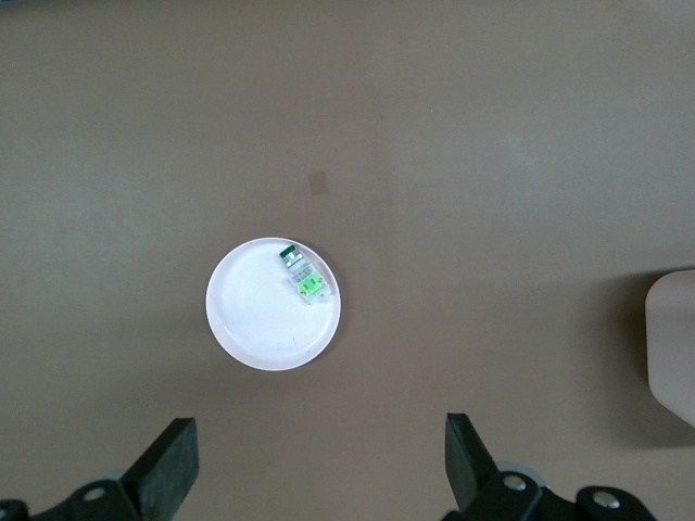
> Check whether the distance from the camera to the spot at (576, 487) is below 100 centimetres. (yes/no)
yes
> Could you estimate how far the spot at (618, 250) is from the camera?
57.7 centimetres
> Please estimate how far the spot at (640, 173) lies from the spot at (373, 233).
37.3 centimetres
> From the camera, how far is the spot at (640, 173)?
56.8 centimetres
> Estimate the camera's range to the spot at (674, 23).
54.9 centimetres
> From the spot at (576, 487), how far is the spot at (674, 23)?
65.1 centimetres
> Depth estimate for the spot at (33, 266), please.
58.9 centimetres
